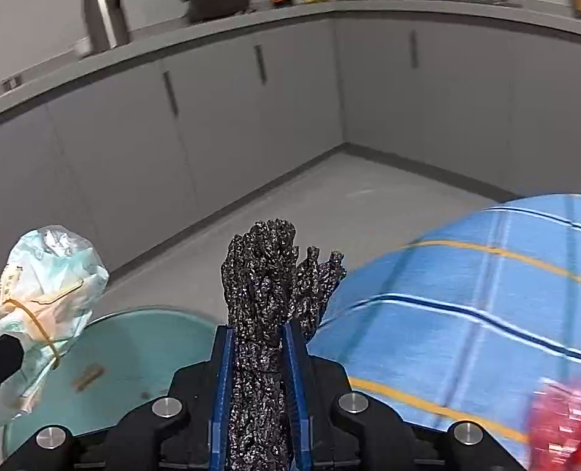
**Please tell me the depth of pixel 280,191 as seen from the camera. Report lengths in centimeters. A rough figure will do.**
Close to 169 centimeters.

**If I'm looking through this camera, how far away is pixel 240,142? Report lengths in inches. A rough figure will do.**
56 inches.

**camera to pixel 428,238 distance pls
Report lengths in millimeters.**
The camera is 344 millimeters from pixel 428,238.

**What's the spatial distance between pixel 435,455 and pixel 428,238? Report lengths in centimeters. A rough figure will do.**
About 30 centimeters apart.

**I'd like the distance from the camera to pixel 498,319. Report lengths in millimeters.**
Looks like 243 millimeters.

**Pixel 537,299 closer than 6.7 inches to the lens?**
no

